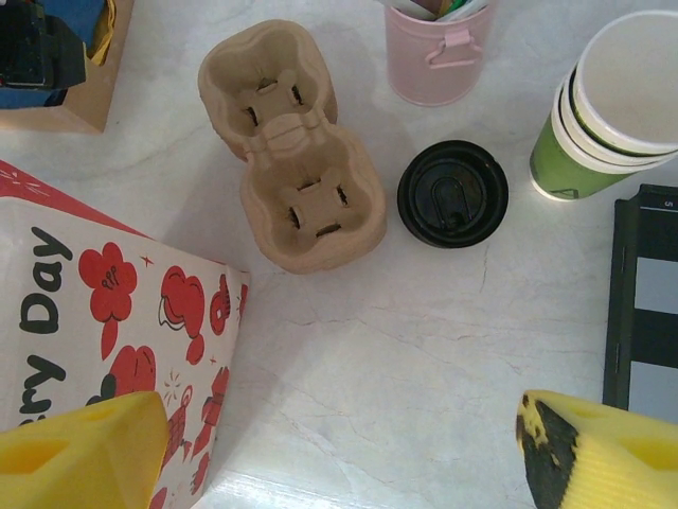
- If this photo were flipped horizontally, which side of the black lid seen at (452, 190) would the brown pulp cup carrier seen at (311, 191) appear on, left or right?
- right
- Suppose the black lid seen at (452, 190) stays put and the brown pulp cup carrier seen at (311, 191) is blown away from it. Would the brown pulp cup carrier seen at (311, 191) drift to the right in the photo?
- no
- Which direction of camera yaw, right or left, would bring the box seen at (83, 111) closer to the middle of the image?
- left
